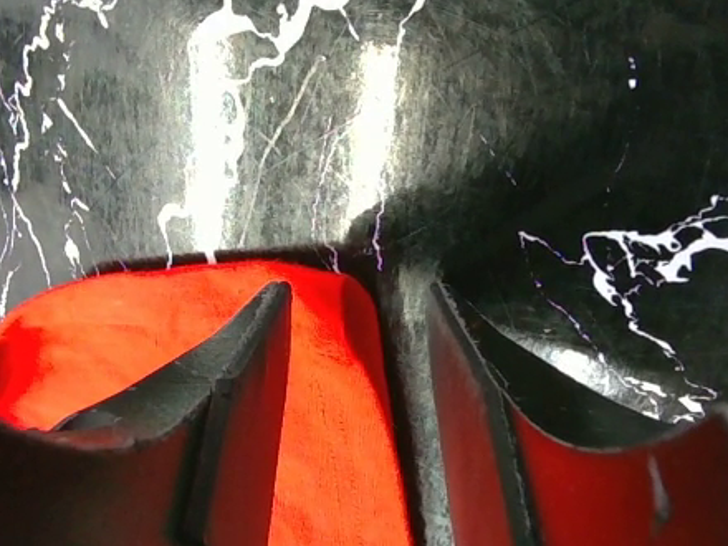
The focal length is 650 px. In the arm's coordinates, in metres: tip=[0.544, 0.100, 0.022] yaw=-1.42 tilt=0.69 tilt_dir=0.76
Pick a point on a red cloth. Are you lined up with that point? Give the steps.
Red cloth: at (86, 338)
Where the gripper would land if it went straight down: (375, 279)
Offset right in the picture ~ -0.099 m
Offset up in the picture ~ -0.037 m
Picture right, in the arm's axes = (cos(yaw), sin(yaw)) = (cos(-1.42), sin(-1.42)) = (0.150, -0.989)
Picture up, in the arm's axes = (-sin(yaw), cos(yaw)) = (0.989, 0.150)
Move = offset right * picture right + offset up * picture up = -0.099 * (0.150, -0.989) + (-0.037) * (0.989, 0.150) = (-0.051, 0.092) m
New position = tip + move = (0.544, 0.100) + (-0.051, 0.092) = (0.493, 0.192) m
Distance to move = sqrt((-0.051)**2 + 0.092**2) = 0.105 m
Lined up (within 0.02 m)? 0.105 >= 0.02, so no
